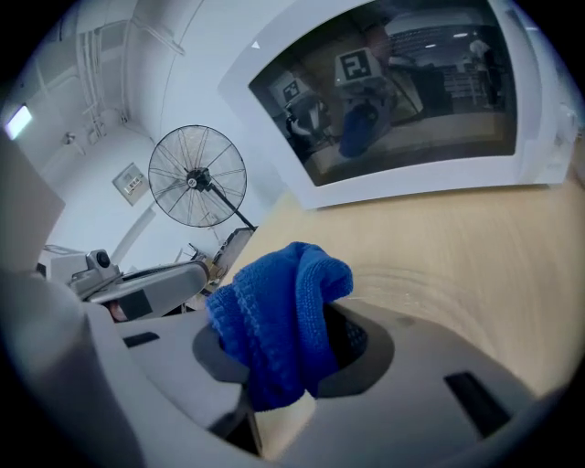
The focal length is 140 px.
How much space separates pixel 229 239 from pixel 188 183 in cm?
173.6

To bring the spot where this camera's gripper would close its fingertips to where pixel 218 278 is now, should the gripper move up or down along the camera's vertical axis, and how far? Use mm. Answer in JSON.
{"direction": "down", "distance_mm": 659}

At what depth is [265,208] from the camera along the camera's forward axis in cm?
163.9

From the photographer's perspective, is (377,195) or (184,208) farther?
(184,208)

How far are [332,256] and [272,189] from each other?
127.4 centimetres

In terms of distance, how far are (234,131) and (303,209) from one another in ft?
3.711

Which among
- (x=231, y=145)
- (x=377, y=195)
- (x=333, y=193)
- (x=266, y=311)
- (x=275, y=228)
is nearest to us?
(x=266, y=311)

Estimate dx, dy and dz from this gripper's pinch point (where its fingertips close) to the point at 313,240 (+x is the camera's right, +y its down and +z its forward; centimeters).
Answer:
(3.7, -3.7, 10.6)

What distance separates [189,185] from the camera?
2.907ft

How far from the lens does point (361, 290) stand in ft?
0.405

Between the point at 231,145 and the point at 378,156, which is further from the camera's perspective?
the point at 231,145

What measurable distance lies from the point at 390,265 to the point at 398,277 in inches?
0.59

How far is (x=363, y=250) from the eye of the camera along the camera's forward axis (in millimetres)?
152

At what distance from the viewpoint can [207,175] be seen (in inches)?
35.86

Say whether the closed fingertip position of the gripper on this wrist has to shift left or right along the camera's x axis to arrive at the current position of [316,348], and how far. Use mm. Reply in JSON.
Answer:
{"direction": "right", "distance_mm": 19}

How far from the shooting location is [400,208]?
6.16 inches

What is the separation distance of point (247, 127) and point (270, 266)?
0.193 meters

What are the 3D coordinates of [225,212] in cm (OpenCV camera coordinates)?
(-59.1, -15.3, 112.1)

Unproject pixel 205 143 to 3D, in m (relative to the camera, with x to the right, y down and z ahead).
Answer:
(-0.602, -0.587, 0.760)

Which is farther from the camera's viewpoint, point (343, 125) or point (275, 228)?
point (275, 228)

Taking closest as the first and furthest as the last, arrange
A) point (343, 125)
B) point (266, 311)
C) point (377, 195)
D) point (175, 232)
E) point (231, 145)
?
point (266, 311) → point (343, 125) → point (377, 195) → point (231, 145) → point (175, 232)

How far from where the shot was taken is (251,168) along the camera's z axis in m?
1.214

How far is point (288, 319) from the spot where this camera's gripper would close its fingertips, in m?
0.043

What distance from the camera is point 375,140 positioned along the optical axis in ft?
0.390

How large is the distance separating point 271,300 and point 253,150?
1245mm

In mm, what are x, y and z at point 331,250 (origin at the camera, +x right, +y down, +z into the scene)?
(50, 27, 180)

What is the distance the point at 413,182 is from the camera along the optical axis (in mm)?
129
